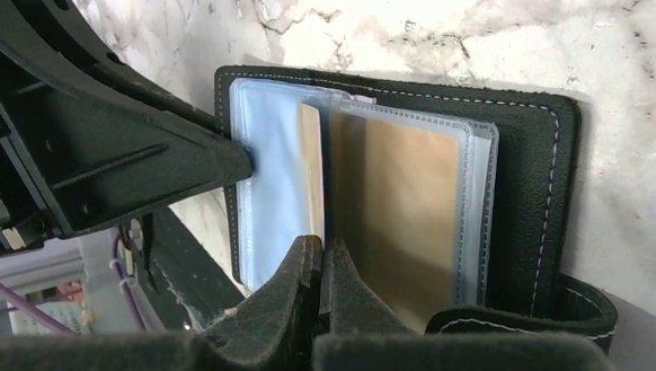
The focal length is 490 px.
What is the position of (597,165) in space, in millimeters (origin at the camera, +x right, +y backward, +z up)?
(57, -102, 4)

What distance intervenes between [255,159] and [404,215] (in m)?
0.084

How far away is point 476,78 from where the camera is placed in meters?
0.123

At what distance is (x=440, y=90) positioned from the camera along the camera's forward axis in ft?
0.428

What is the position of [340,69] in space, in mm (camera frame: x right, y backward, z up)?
(5, -166, 39)

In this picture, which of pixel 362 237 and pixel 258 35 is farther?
pixel 258 35

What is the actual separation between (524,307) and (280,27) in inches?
5.34

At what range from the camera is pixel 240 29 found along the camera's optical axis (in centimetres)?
21.9

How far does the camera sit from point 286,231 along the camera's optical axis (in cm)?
20.0

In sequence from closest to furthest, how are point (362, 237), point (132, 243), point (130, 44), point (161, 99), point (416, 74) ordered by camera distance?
point (416, 74)
point (362, 237)
point (161, 99)
point (130, 44)
point (132, 243)

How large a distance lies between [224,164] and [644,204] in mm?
152

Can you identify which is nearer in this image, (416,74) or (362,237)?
(416,74)

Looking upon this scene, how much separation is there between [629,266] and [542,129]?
0.034m

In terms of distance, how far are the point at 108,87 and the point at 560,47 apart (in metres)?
0.170

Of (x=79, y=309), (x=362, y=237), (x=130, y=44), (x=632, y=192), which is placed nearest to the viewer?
(x=632, y=192)

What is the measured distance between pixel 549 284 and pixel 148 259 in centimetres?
36.5

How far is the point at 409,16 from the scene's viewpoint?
0.451ft

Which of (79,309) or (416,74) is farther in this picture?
(79,309)

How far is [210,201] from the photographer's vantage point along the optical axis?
28.7 cm

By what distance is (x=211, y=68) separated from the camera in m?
0.252

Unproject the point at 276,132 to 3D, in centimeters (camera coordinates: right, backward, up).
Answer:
(-2.0, -19.3, 2.1)

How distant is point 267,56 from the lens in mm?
204

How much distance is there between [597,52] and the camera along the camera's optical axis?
0.321 ft
